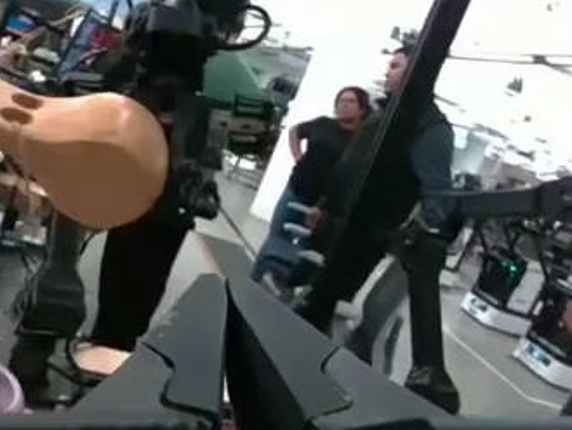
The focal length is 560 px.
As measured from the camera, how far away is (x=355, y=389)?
6.6cm

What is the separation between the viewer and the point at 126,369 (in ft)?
0.218

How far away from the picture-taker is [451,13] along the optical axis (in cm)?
73.3

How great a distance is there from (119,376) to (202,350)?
0.039ft

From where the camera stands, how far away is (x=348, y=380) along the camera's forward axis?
0.068m

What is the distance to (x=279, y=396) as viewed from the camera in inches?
2.77

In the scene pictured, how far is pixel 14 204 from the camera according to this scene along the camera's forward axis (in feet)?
5.236

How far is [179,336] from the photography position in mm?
76

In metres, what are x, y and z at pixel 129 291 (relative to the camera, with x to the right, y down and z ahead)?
(-0.224, 0.109, 0.780)

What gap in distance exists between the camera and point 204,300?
0.296 feet

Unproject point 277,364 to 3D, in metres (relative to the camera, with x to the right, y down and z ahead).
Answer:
(-0.001, 0.019, 0.071)

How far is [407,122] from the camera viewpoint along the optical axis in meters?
0.756

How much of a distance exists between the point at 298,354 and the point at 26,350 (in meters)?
0.741

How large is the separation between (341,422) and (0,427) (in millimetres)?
35

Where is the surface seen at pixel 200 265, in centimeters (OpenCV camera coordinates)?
(-56.5, 32.9, 365.2)
